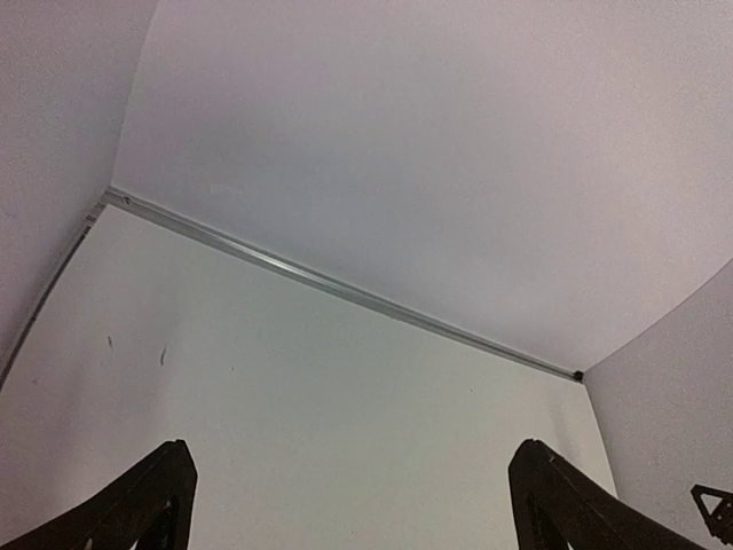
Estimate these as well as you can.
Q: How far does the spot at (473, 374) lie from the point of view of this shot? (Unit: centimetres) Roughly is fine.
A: About 66 cm.
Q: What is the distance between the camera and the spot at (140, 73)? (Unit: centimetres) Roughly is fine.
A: About 40 cm.
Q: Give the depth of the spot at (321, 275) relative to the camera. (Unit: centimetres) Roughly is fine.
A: About 63 cm.
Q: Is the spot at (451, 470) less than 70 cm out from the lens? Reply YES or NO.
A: YES.
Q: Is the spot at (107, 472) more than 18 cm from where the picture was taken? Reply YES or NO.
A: YES.
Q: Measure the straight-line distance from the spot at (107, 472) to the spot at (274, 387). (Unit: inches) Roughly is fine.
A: About 9 in.
